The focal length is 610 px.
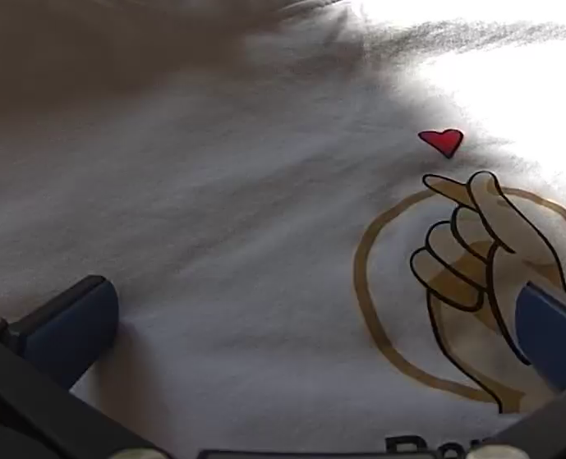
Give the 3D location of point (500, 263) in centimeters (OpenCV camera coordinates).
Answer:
(6.0, 1.1, 16.3)

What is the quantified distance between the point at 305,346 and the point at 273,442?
27mm

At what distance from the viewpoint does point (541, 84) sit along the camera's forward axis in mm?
221

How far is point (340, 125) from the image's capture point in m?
0.201

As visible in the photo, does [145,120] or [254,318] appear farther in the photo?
[145,120]

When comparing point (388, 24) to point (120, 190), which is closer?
point (120, 190)

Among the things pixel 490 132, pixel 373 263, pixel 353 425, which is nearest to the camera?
pixel 353 425

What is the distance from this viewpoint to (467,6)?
10.22 inches

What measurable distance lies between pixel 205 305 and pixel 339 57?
0.389 ft

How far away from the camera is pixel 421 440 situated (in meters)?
0.127

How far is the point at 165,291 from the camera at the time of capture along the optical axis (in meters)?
0.153

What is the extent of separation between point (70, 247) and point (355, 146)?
94 millimetres

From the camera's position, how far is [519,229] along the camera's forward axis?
17.2cm

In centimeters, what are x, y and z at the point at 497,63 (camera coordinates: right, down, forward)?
(8.6, -6.5, 22.9)

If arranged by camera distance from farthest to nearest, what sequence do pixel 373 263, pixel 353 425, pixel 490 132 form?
pixel 490 132 > pixel 373 263 > pixel 353 425

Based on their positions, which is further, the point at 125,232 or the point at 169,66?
the point at 169,66

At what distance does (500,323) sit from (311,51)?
0.415ft

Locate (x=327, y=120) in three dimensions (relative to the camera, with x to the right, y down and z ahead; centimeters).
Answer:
(1.5, -3.7, 20.3)

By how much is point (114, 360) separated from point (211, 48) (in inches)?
5.03

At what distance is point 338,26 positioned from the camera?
0.779 ft

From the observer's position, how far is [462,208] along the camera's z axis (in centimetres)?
17.7

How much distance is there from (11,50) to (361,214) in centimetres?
13.4

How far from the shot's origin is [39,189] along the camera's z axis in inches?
6.79
